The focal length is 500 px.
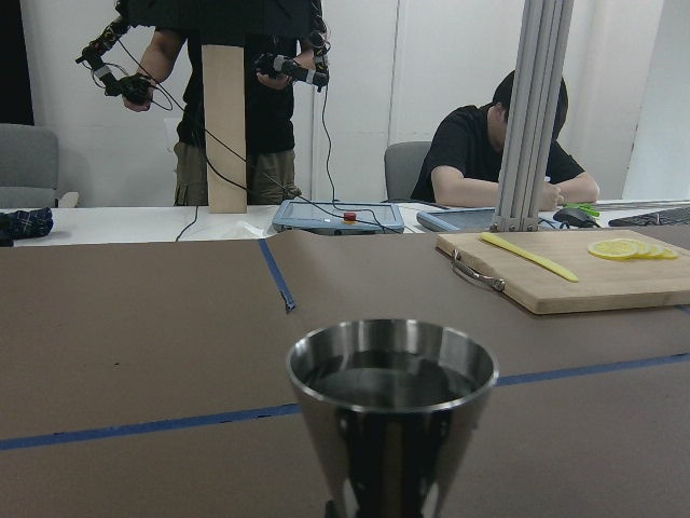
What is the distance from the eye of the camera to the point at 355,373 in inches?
8.61

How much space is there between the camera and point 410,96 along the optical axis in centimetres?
266.1

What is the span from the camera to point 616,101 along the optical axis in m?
2.433

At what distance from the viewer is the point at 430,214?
122.8 cm

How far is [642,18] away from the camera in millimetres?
2266

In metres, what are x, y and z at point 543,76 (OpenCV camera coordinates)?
(0.282, -0.264, 0.712)

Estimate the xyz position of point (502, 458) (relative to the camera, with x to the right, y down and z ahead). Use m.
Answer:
(0.092, 0.115, 0.293)

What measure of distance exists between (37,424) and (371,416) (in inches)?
9.70

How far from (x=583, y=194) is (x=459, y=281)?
3.971 ft

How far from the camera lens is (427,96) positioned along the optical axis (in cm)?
269.2

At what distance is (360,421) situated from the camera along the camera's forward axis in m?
0.161

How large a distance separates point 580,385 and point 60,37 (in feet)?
8.333

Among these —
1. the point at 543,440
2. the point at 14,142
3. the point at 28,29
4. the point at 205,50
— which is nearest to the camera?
the point at 543,440

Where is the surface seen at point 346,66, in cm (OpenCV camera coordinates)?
(0.5, -98.1, 251.8)

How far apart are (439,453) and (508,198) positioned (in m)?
0.650

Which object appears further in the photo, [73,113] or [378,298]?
[73,113]

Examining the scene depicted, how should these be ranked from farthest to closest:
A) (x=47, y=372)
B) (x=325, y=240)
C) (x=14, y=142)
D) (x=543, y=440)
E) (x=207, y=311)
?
1. (x=14, y=142)
2. (x=325, y=240)
3. (x=207, y=311)
4. (x=47, y=372)
5. (x=543, y=440)

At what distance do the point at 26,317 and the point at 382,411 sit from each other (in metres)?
0.403

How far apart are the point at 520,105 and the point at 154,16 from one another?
0.836 m

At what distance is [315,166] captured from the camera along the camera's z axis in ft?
8.635

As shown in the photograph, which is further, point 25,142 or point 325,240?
point 25,142

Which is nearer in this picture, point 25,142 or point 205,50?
point 205,50

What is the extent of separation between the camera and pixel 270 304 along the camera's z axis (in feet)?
1.602
